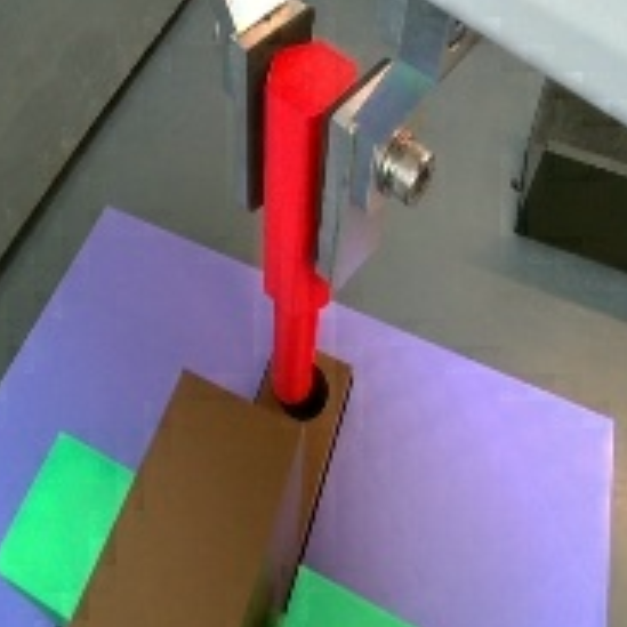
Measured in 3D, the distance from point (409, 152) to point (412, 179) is 4 millimetres.
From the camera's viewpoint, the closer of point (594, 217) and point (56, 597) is point (56, 597).
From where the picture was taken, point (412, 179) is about 111 millimetres away.
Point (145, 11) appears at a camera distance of 393 millimetres.
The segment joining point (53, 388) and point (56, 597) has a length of 99 millimetres.
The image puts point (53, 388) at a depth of 207 millimetres.
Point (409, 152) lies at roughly 111 millimetres from the camera.
